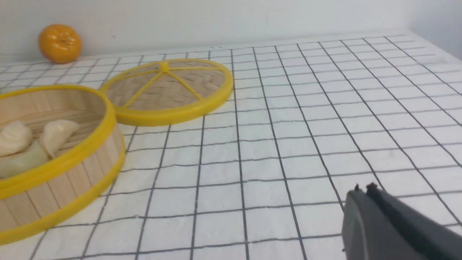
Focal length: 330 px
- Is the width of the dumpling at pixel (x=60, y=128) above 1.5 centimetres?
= Yes.
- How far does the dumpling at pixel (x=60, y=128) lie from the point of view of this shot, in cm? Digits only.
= 38.8
